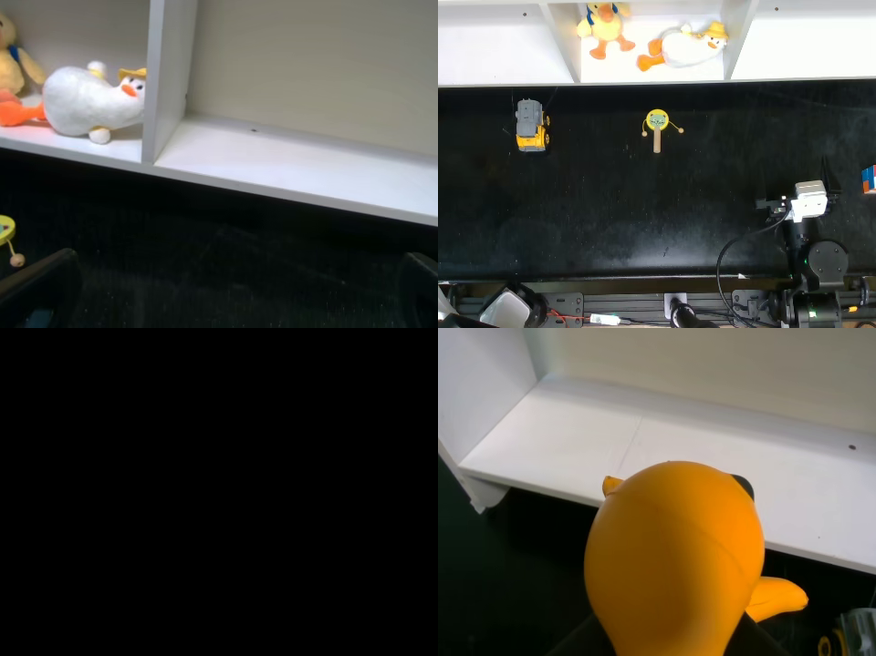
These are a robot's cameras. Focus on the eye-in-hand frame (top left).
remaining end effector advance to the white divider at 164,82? Approximately 22.5 centimetres
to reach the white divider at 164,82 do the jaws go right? No
